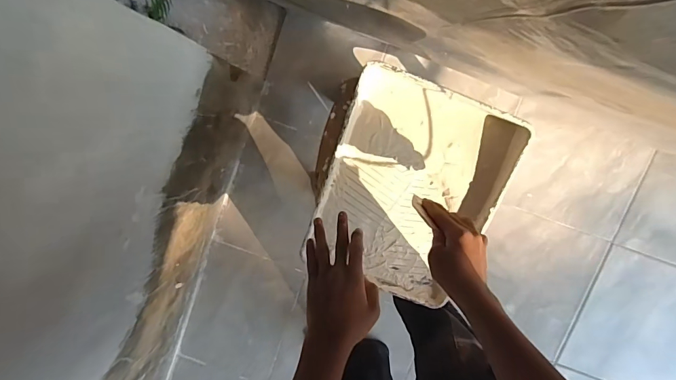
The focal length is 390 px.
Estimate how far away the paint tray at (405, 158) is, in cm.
65.5
